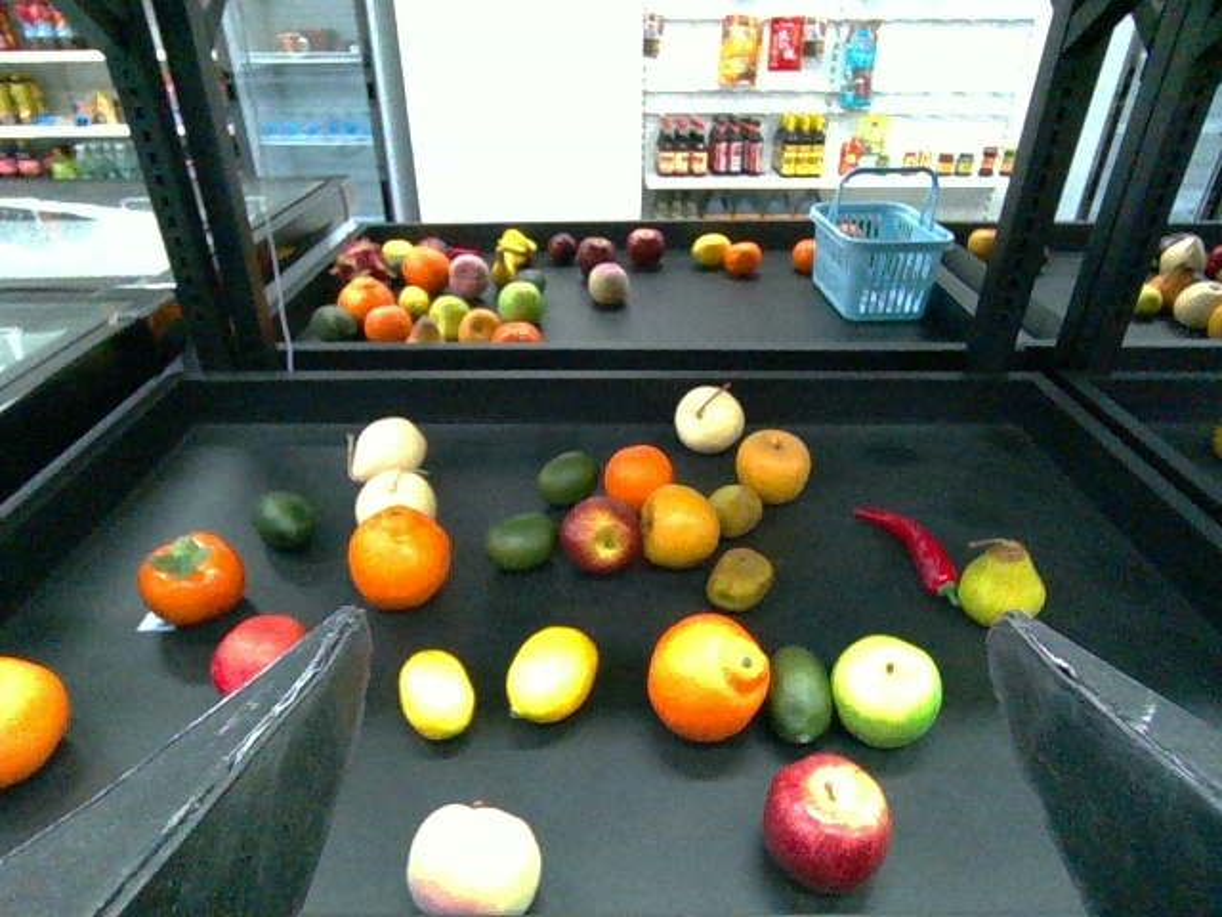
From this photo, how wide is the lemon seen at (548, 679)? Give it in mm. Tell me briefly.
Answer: The lemon seen at (548, 679) is approximately 68 mm in width.
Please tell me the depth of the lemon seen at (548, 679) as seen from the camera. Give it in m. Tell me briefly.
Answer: The z-distance from the camera to the lemon seen at (548, 679) is 0.60 m.
